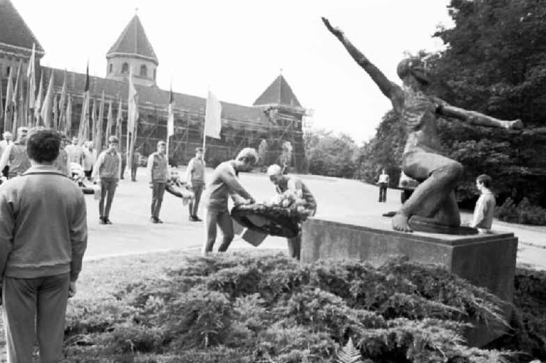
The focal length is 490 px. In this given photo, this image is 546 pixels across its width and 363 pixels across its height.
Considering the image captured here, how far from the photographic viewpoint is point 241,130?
62.7 metres

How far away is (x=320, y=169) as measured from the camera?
72.7 metres

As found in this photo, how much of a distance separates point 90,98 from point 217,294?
169 feet

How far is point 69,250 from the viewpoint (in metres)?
3.18

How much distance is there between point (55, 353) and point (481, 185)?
23.1 feet

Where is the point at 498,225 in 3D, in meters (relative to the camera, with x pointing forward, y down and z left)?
(17.97, 1.60, -8.23)

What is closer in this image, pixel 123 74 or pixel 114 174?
pixel 114 174

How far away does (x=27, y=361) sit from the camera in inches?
121

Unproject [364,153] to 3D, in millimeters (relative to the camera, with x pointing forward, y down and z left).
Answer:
(42505, -2399, -7892)

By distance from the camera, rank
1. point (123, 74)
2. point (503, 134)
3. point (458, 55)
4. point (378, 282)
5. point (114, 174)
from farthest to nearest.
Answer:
point (123, 74) → point (458, 55) → point (503, 134) → point (114, 174) → point (378, 282)

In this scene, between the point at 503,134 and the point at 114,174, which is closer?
the point at 114,174

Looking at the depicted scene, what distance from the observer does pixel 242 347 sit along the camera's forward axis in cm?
328

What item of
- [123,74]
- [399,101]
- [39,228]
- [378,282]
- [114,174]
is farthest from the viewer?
[123,74]

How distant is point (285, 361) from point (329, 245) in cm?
227

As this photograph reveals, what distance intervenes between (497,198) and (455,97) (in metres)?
5.98

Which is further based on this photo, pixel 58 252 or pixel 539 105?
pixel 539 105

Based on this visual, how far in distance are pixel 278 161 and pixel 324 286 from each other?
2385 inches

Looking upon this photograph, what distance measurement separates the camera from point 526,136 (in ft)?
72.8

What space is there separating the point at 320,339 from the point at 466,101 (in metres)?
23.0

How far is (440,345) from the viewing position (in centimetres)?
316

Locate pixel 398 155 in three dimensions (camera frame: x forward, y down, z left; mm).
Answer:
(22377, -1168, -5703)

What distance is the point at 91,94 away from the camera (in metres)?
51.3

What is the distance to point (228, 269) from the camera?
168 inches
